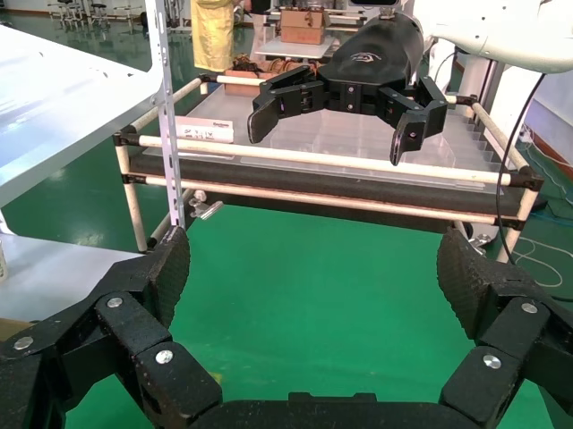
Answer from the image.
I'd like the distance from the camera to pixel (555, 119).
About 9.8 feet from the camera.
What's the z-distance of pixel (543, 311) from the camera?
About 0.3 feet.
From this vantage point, how far off is pixel (17, 21)?
Estimated at 17.1 feet.
Of pixel (458, 137) and pixel (150, 93), which is a longer way from the camera?
Pixel (458, 137), it's more distant.
Would pixel (171, 199) be farther from the viewpoint than pixel (547, 159)?
No.
